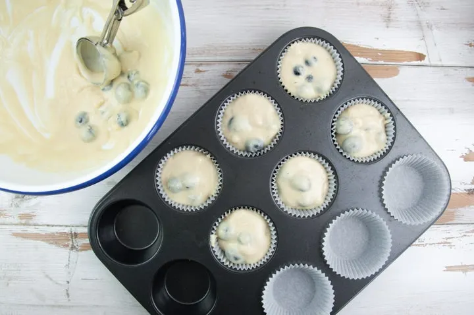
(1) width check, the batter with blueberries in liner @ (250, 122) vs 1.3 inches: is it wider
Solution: yes
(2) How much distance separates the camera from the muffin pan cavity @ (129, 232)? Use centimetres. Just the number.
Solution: 60.4
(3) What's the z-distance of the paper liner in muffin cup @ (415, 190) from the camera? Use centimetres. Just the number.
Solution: 60.2
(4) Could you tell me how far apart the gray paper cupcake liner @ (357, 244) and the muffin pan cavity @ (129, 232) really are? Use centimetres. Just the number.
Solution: 24.2
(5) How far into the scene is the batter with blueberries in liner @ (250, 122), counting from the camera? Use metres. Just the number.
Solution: 0.573
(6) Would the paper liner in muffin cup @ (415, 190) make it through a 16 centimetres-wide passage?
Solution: yes
